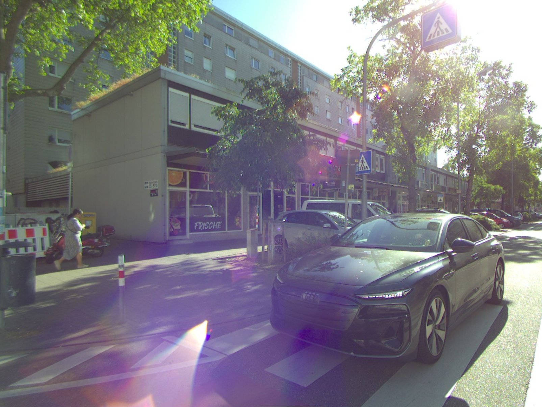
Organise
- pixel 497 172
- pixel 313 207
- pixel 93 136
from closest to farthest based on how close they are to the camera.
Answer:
pixel 313 207, pixel 93 136, pixel 497 172

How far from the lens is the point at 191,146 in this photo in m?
13.0

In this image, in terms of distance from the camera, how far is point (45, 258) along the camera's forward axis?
33.7 feet

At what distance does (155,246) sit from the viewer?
511 inches

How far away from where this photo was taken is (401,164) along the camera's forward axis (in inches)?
689

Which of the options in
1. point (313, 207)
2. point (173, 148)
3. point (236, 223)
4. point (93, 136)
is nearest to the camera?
point (313, 207)

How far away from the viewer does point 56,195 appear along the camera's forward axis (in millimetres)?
23786

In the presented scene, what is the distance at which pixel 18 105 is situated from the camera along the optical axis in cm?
2855

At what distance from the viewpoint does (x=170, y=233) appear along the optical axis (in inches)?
578

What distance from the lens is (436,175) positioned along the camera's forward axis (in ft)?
158

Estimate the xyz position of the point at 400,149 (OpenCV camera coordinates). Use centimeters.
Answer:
(694, -280, 1744)

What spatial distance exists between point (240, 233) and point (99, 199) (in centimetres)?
755

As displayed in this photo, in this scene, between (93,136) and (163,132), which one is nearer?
(163,132)

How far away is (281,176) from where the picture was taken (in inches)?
423

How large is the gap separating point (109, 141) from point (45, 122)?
1570 centimetres

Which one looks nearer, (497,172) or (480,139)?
(480,139)

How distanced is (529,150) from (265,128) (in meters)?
62.7

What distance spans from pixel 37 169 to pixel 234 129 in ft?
84.1

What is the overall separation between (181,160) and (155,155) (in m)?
1.10

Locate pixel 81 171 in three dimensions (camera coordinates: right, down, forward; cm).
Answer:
(-1084, -177, 1997)

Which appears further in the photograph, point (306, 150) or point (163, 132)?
point (163, 132)

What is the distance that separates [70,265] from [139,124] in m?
7.82

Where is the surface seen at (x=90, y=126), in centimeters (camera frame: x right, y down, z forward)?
(-981, -405, 1904)
